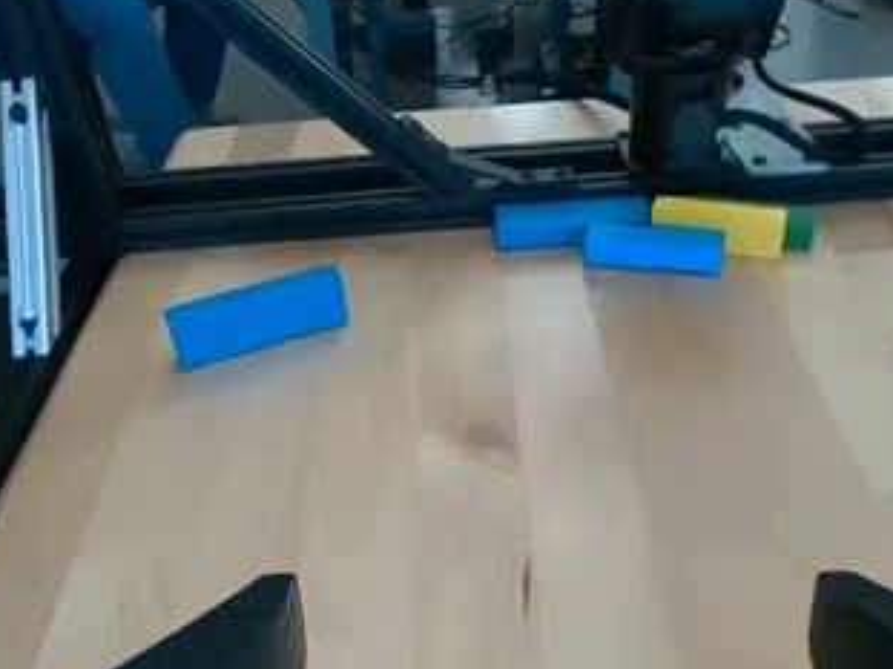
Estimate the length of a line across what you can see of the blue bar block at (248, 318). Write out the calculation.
Physical size: about 8.8 cm
Edges: (174, 340), (342, 291)
Apparent size = sqrt((342 - 174)^2 + (340 - 291)^2) = 175 px
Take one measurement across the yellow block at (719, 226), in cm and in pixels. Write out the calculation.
Physical size: about 7.4 cm
Edges: (651, 220), (786, 233)
Apparent size = sqrt((786 - 651)^2 + (233 - 220)^2) = 136 px
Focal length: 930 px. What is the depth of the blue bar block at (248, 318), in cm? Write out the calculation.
Distance = focal length * physical size / apparent size = 930 * 8.8 / 175 = 46.8 cm
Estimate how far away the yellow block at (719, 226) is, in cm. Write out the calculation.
Distance = focal length * physical size / apparent size = 930 * 7.4 / 136 = 50.6 cm
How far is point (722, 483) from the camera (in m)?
0.39
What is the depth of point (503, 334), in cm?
48.2
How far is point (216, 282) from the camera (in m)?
0.54
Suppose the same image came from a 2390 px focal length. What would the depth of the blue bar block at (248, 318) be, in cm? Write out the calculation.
Distance = focal length * physical size / apparent size = 2390 * 8.8 / 175 = 120.2 cm
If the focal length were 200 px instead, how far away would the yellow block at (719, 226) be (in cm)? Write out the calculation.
Distance = focal length * physical size / apparent size = 200 * 7.4 / 136 = 10.9 cm
